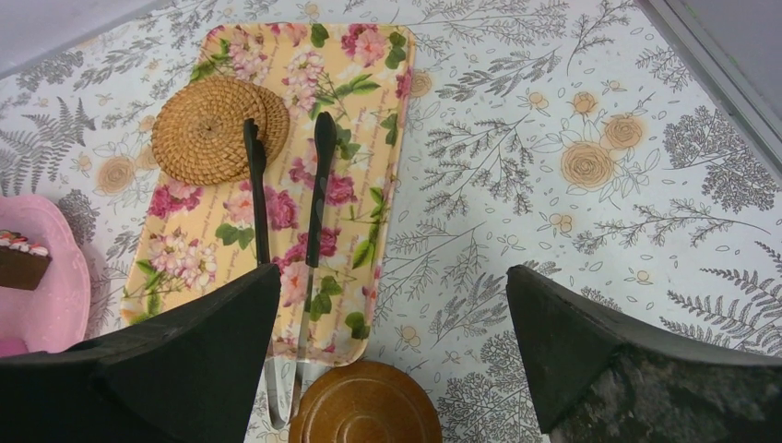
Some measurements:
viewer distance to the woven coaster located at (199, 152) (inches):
14
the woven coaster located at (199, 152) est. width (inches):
5
